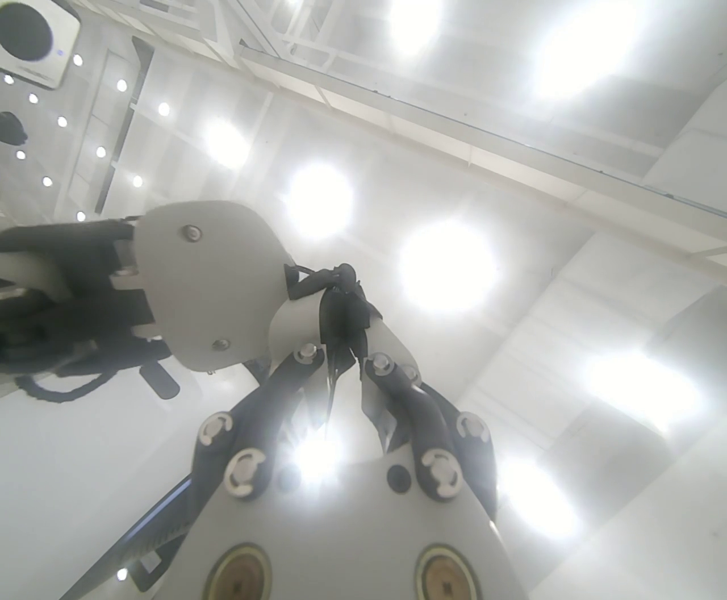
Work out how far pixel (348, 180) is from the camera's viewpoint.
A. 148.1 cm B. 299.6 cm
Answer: B.
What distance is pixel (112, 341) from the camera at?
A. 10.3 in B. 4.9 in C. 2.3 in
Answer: B.
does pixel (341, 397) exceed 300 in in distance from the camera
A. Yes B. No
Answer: B.
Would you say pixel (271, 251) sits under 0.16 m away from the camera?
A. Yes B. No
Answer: A.
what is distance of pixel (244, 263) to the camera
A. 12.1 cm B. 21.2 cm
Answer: A.
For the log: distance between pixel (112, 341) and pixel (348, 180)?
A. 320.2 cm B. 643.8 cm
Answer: A.
